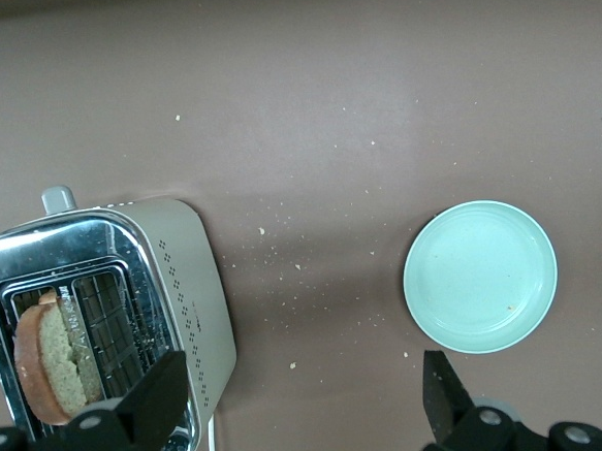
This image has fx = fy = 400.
> Does reaching the toaster mean moving the hand left or right?
A: left B: right
A
> If you want to line up with the plate at (480, 269), is it a left or a right move?
A: right B: left
A
> how far sideways is the bread slice at (44, 357) from the tool tip
A: 21 centimetres left B: 21 centimetres right
A
